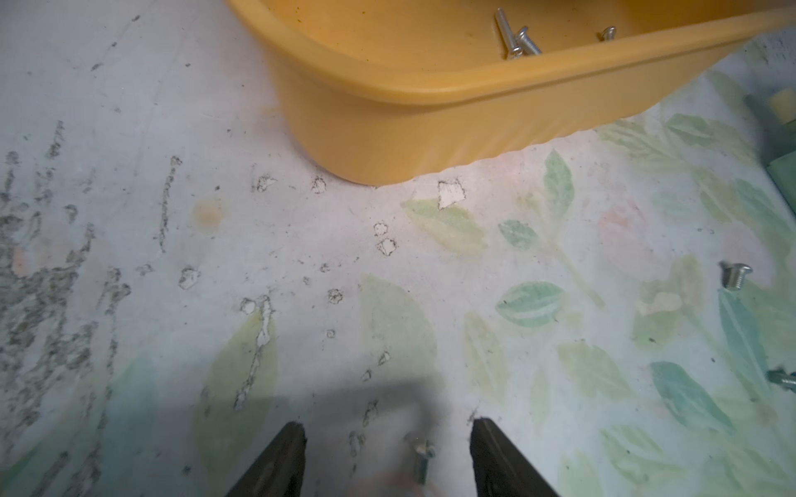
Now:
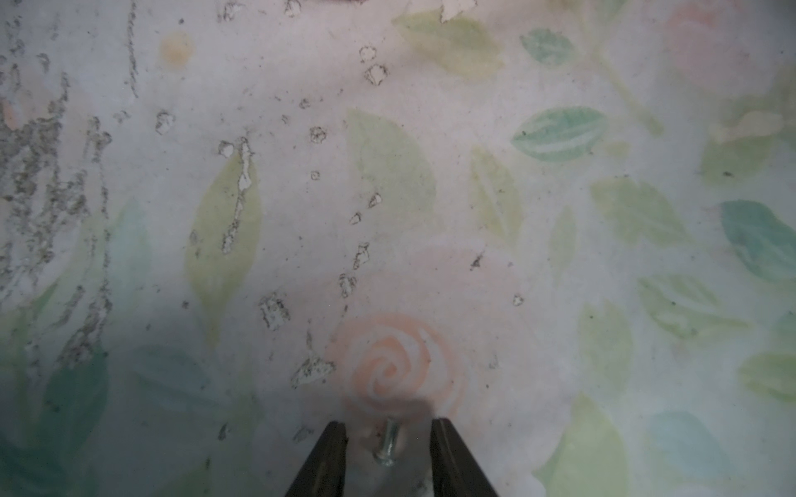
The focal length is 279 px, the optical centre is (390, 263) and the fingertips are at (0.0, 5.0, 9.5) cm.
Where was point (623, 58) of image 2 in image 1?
[572, 247]
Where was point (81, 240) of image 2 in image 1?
[76, 398]
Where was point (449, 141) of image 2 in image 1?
[447, 306]
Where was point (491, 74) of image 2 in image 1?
[478, 252]
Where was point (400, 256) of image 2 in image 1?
[405, 412]
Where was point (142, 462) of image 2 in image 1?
out of view
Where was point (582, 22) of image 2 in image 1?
[542, 218]
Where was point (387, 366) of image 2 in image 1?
out of view
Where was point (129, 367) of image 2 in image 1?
out of view
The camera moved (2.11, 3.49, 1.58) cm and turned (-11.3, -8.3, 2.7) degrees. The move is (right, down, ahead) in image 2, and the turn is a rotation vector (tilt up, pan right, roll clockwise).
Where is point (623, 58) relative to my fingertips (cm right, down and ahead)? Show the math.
Match in image 1: (572, 247)
Lens distortion: small, but non-square pixels can throw off triangulation
Estimated depth ~ 10.8 cm
Right of the camera ~ 9.0 cm
Down from the camera ~ -7.5 cm
From the fingertips = (right, down, depth) - fingertips = (9.0, -7.5, 10.8) - (0.0, 5.0, 9.5) = (9.0, -12.5, 1.3) cm
Would closing now pinch that exact spot? no
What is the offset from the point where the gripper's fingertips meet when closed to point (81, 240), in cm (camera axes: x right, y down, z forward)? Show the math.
Match in image 1: (76, 398)
Lens distortion: small
With the camera's turn undone = (76, 398) rotated by (11.3, 8.3, -2.7) degrees = (176, 334)
Shift in x = 176 - 81 = 95 px
Pixels from centre = 176 - 390 = -214 px
Depth = (focal length * move right - pixels from centre * move ahead) / shift = (279 * 2.11 - (-214) * 1.58) / 95 = (588.69 - (-338.12)) / 95 = 926.81 / 95 = 9.8 cm
Right of the camera = (x - centre x) * depth / focal length = (81 - 390) * 9.8 / 279 = -10.9 cm
Down from the camera = (y - centre y) * depth / focal length = (240 - 263) * 9.8 / 279 = -0.8 cm
From the fingertips = (right, down, depth) - fingertips = (-10.9, -0.8, 9.8) - (0.0, 5.0, 9.5) = (-10.9, -5.8, 0.3) cm
Would closing now pinch that exact spot? no
